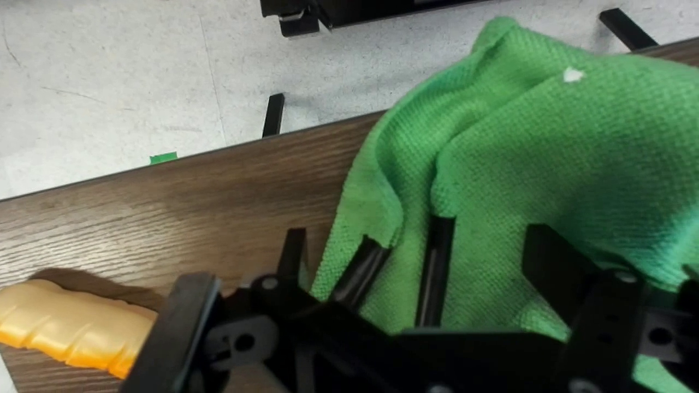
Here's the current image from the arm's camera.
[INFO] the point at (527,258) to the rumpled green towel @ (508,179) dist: 3.1 cm.
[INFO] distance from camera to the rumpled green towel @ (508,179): 15.5 cm.
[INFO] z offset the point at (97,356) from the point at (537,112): 4.4 cm.
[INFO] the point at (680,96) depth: 12.3 cm.
